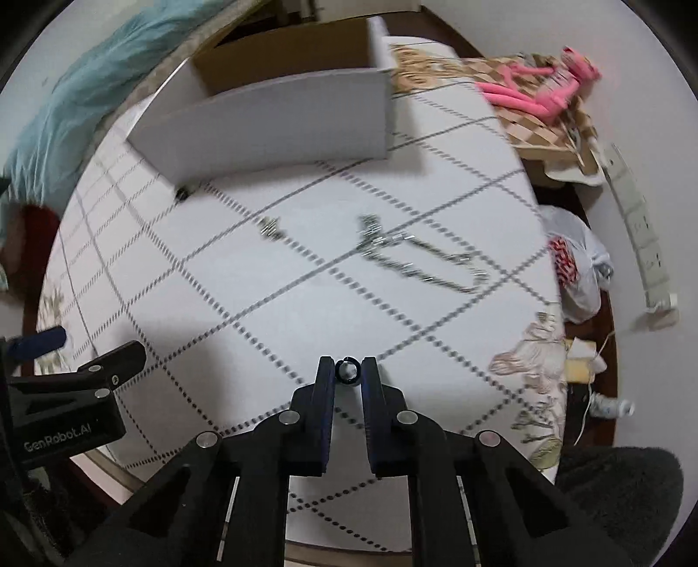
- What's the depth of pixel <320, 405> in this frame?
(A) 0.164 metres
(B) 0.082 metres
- B
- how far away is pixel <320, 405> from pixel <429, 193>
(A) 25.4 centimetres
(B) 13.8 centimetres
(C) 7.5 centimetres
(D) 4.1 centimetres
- B
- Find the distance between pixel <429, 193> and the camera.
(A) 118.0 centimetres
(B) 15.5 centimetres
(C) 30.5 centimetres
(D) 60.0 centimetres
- B
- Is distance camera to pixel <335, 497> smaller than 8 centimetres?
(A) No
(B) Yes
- A
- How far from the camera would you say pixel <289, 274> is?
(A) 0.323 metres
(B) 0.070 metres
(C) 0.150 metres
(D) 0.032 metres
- C
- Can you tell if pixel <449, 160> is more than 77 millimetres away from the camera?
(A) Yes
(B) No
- A
